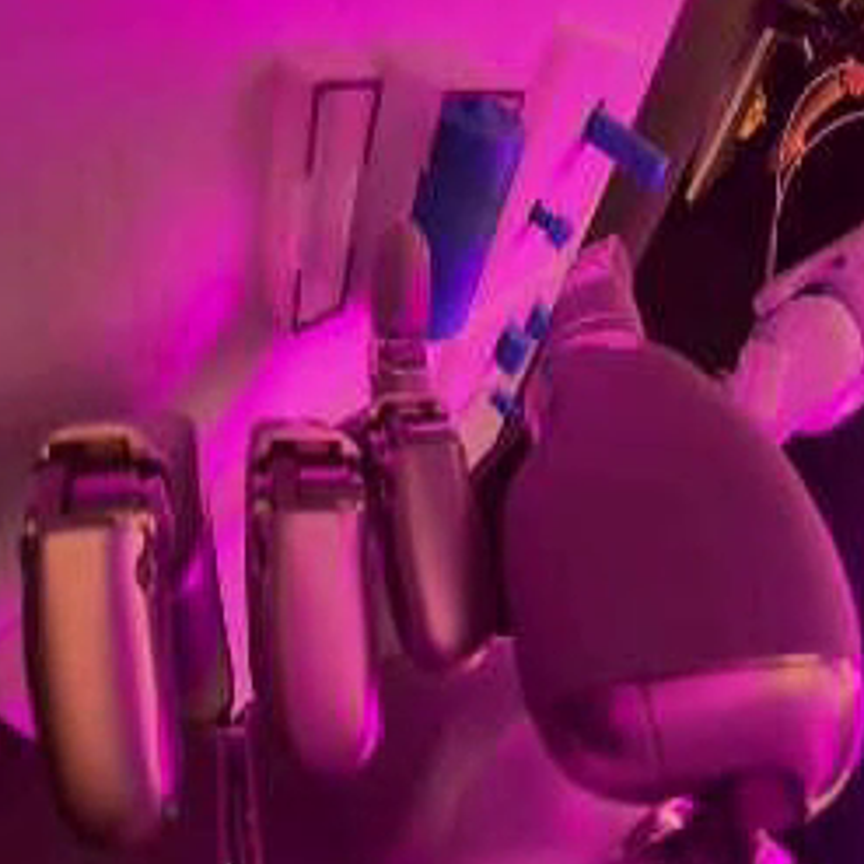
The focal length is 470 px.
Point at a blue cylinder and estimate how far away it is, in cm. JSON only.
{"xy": [463, 183], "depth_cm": 12.0}
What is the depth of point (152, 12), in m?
0.06
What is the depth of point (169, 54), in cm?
6.6
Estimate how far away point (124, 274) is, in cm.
8.0
